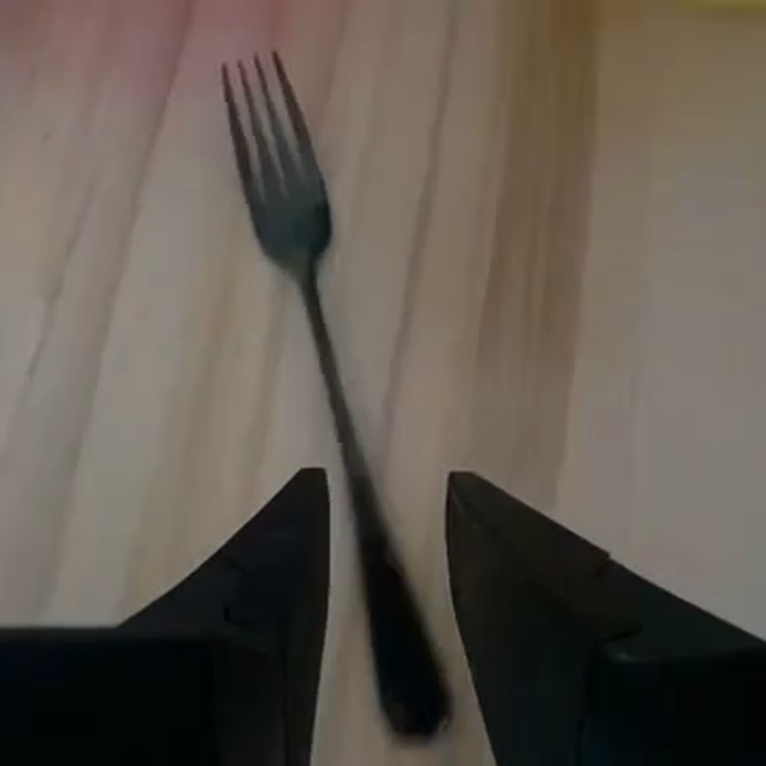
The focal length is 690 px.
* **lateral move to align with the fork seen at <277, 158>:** Left 0.031 m.
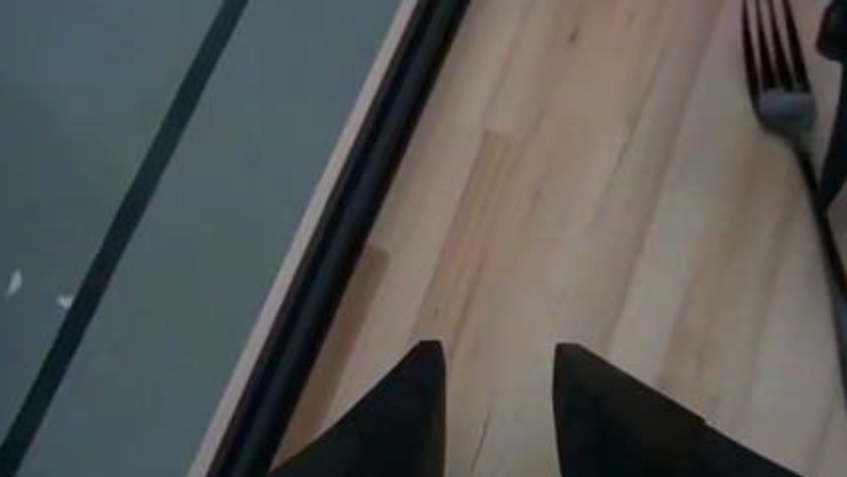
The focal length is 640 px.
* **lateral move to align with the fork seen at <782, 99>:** Right 0.140 m.
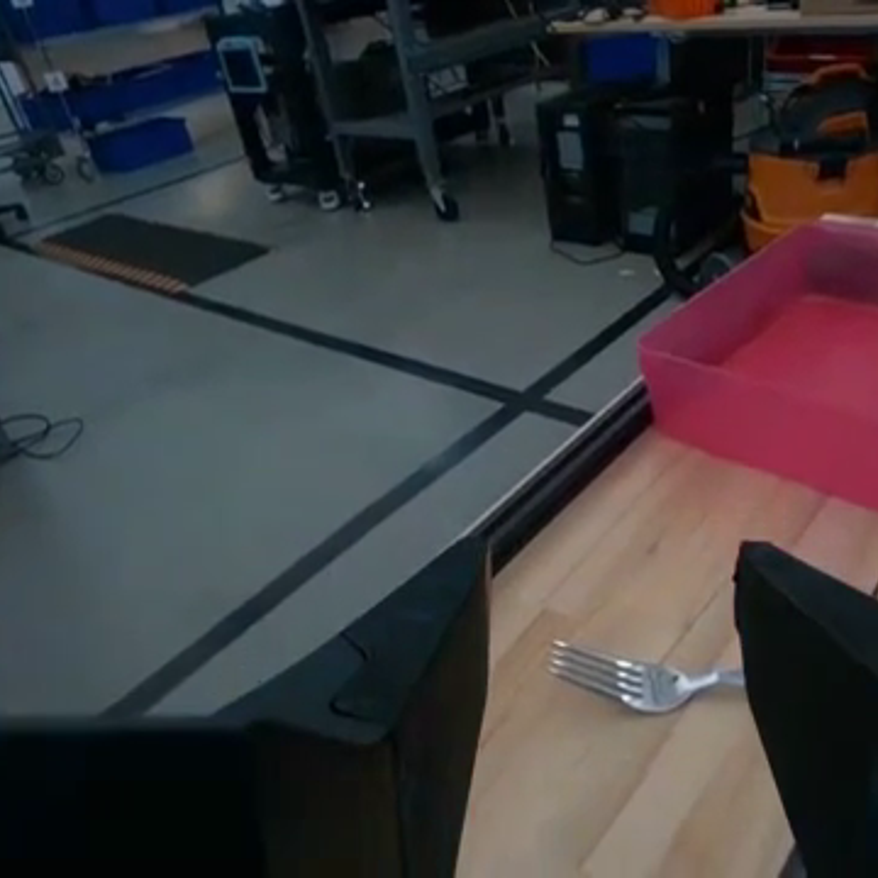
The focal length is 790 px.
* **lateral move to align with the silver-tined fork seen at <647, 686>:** Right 0.030 m.
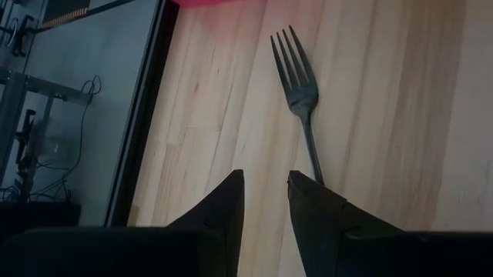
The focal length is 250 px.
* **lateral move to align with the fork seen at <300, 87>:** Right 0.030 m.
